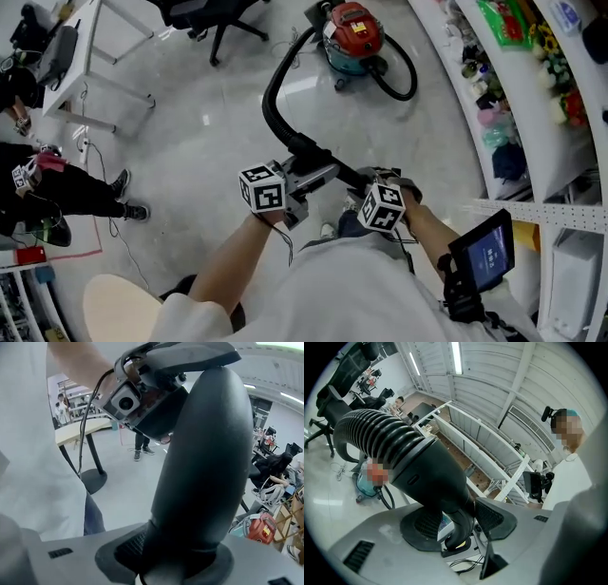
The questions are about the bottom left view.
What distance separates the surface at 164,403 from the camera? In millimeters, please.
124 millimeters
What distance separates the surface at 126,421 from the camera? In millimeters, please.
148 millimeters
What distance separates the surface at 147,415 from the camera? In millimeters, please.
133 millimeters
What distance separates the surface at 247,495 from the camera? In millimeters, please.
972 millimeters
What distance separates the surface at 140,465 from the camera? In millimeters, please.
1536 millimeters
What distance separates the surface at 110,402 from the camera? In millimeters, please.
116 millimeters
